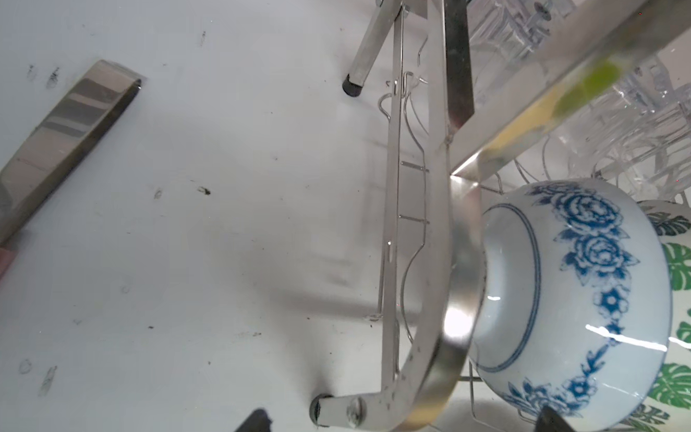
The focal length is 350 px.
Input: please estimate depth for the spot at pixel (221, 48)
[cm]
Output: 27.6 cm
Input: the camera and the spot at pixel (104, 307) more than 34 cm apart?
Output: nope
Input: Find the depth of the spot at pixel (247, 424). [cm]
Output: 8.9 cm
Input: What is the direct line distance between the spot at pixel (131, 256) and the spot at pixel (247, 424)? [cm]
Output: 15.2 cm
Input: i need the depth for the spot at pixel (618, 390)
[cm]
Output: 11.7 cm
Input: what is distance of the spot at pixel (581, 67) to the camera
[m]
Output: 0.070 m
